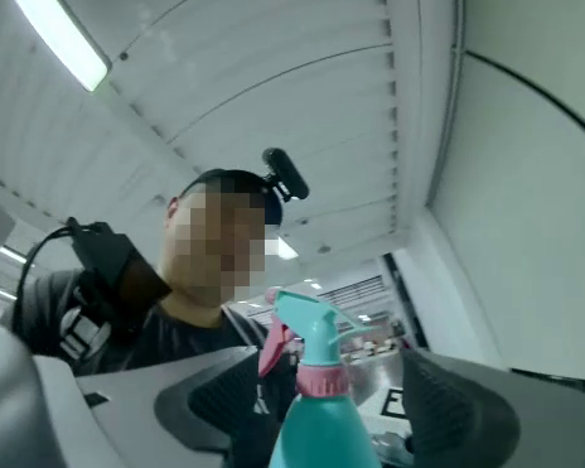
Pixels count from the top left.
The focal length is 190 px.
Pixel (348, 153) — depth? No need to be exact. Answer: It's 1.8 m away.
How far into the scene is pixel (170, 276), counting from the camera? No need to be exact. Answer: Depth: 0.3 m.
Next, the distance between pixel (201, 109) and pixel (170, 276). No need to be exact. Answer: Roughly 1.5 m.
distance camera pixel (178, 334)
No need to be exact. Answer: 0.3 m or so.
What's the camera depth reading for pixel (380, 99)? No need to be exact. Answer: Roughly 1.3 m.
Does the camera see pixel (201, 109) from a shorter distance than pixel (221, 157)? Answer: Yes
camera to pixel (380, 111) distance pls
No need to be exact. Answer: I'd estimate 1.4 m.
